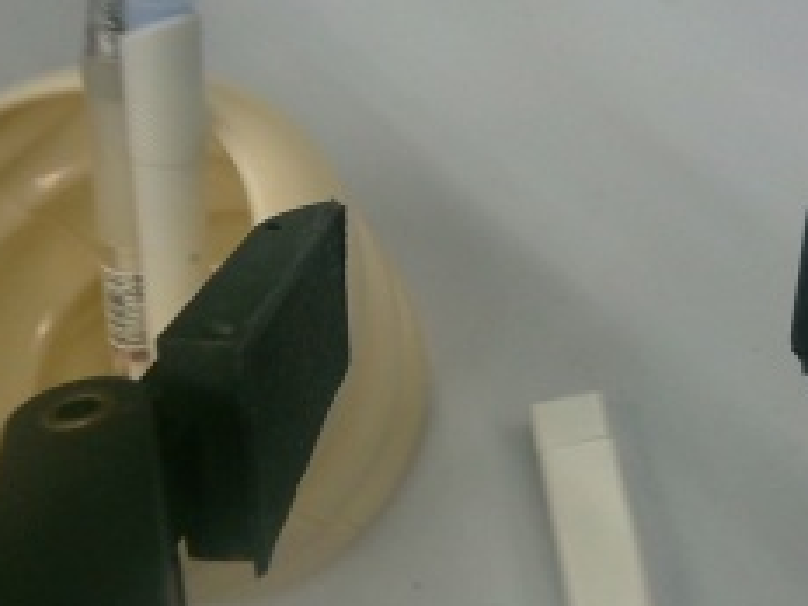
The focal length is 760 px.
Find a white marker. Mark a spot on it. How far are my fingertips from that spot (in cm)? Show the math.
Where the fingertips would meet: pixel (563, 252), depth ≈ 11.2 cm
White marker: pixel (597, 503), depth ≈ 17.6 cm
Forward = object depth - fingertip depth = 17.6 - 11.2 = 6.4 cm
Right of the fingertips ≈ 1.3 cm
Down from the fingertips ≈ 6.2 cm
Distance = √(forward² + right² + down²) = √(6.4² + 1.3² + 6.2²) = 9.0 cm
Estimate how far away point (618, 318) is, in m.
0.213
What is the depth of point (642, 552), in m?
0.172
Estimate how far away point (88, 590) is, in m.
0.048
